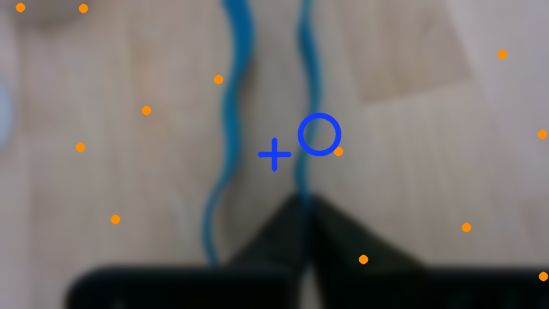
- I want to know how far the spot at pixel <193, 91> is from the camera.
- 4.5 in
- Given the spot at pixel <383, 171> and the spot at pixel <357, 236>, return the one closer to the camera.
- the spot at pixel <357, 236>
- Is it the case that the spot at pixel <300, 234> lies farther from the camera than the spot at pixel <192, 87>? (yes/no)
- no
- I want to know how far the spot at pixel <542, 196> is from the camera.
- 3.7 in
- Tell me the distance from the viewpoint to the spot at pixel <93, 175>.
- 4.3 in
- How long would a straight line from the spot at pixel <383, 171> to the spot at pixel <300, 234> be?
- 1.7 in
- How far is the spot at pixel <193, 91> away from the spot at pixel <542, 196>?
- 5.0 in
